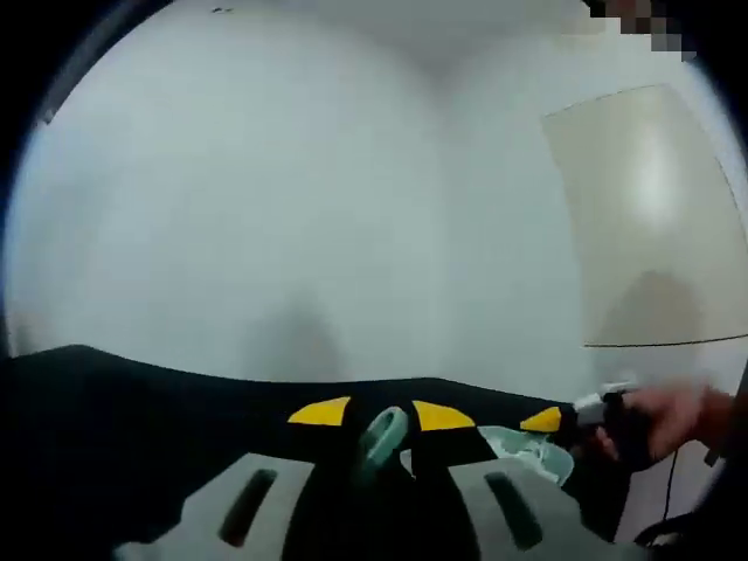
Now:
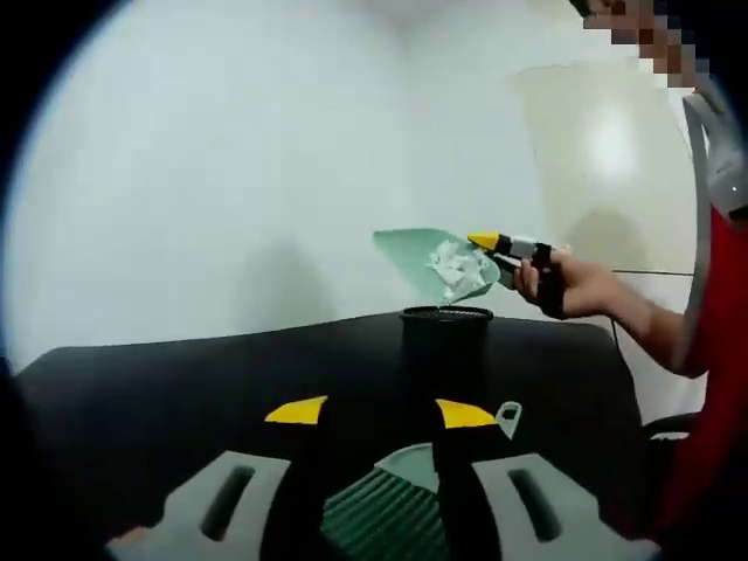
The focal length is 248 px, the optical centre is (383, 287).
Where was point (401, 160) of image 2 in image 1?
[434, 220]
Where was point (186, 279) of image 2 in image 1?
[204, 322]
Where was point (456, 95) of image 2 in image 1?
[489, 147]
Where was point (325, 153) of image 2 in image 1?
[350, 213]
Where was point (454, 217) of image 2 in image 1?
[483, 284]
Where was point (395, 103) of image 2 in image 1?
[430, 158]
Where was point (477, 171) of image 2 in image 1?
[509, 232]
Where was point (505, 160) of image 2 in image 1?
[538, 219]
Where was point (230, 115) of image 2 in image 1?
[256, 170]
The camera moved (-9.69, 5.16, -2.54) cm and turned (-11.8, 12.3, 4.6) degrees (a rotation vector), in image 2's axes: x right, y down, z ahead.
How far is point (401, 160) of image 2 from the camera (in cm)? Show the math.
Same point in image 1: (434, 220)
Lens distortion: too large to triangulate
Depth by eye ≈ 90.7 cm
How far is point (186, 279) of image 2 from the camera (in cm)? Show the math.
Same point in image 1: (204, 322)
Lens distortion: too large to triangulate
Depth by eye ≈ 43.6 cm
